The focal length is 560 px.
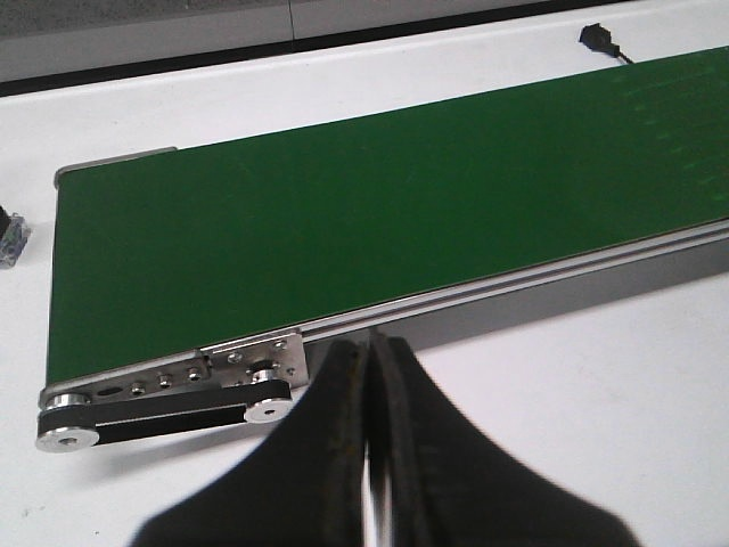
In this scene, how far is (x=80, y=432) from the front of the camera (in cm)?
27.1

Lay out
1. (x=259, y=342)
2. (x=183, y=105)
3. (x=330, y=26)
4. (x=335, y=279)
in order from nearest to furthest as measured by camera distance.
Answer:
(x=259, y=342), (x=335, y=279), (x=183, y=105), (x=330, y=26)

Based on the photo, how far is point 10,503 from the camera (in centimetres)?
31.3

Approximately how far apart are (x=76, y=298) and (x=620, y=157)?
343 millimetres

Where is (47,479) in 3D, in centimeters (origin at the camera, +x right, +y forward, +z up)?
(-18.1, 32.0, -13.1)

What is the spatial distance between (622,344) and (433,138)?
0.605 ft

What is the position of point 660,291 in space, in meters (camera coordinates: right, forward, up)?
(0.203, 0.389, -0.030)

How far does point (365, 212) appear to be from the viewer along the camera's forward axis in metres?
0.346

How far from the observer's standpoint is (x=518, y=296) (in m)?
0.387

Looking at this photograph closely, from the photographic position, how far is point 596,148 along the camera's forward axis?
0.374 m

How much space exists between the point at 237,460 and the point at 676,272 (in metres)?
0.319

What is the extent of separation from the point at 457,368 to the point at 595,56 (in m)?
0.367

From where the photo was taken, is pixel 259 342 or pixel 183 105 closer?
pixel 259 342

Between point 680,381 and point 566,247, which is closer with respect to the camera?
point 566,247

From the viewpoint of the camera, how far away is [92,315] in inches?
11.98

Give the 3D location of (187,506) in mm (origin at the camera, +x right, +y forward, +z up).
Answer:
(-20, 63, -29)

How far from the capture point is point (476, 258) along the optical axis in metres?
0.324

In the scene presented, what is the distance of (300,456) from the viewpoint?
0.075 m

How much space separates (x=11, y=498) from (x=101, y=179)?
19.3cm

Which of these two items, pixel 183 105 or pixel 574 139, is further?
pixel 183 105

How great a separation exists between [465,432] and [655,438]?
306mm

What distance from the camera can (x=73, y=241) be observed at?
33.4 centimetres

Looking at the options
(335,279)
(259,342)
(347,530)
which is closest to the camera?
(347,530)
